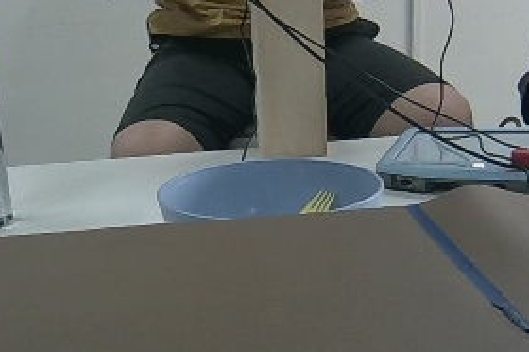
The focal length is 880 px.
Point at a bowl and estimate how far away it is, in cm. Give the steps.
Pixel: (259, 188)
Edge pixels: (157, 196), (377, 178)
Apparent span = √((377 − 157)² + (196 − 178)²) = 221 px
Real span ≈ 19.6 cm
Distance = focal length × real span ÷ apparent span = 880 × 19.6 ÷ 221 = 78.0 cm
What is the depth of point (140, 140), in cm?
137.1
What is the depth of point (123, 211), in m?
1.073
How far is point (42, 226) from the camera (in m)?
1.038
